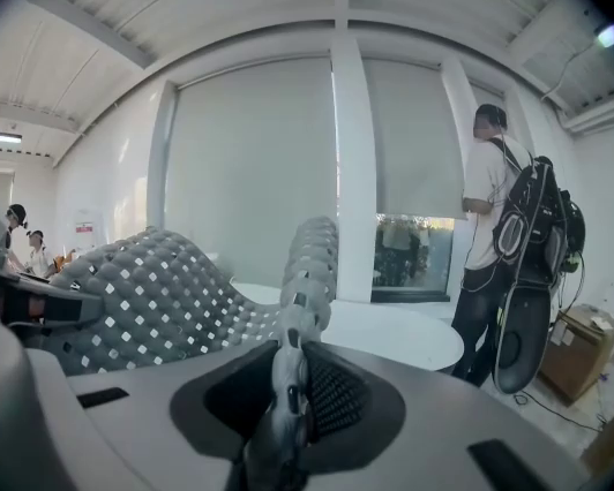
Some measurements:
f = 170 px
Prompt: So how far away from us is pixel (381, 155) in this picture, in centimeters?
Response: Approximately 112.4 cm.

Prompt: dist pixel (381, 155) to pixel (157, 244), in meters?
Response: Approximately 1.345 m.

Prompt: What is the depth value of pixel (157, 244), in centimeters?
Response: Approximately 22.6 cm.

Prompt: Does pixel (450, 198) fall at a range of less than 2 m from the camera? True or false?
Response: True.

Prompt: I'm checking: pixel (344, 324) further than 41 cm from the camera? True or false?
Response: True.

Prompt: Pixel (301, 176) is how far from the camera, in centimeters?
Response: Approximately 118.3 cm.

